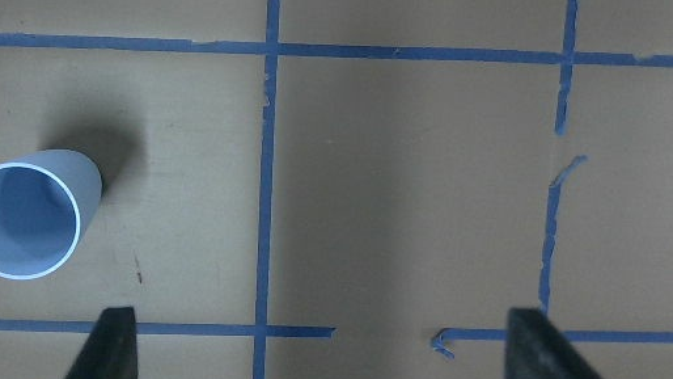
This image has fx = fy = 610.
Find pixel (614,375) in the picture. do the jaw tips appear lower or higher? higher
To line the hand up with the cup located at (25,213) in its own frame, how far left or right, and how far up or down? left 201 millimeters, down 60 millimeters
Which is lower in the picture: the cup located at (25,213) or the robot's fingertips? the robot's fingertips
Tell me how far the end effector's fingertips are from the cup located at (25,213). 364 millimeters
